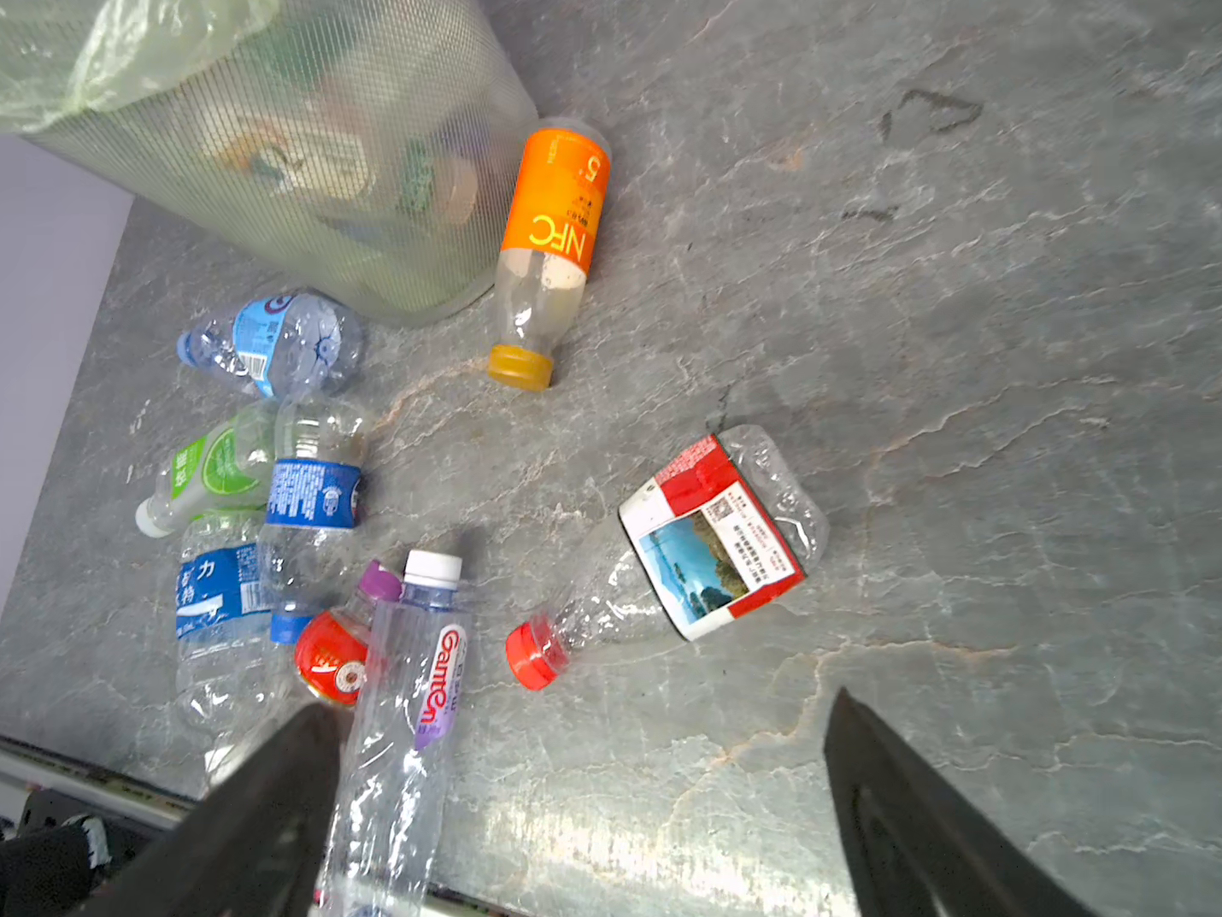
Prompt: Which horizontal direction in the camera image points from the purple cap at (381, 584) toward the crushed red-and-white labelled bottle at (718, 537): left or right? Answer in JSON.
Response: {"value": "right"}

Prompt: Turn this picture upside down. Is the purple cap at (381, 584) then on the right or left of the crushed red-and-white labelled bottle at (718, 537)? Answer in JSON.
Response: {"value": "right"}

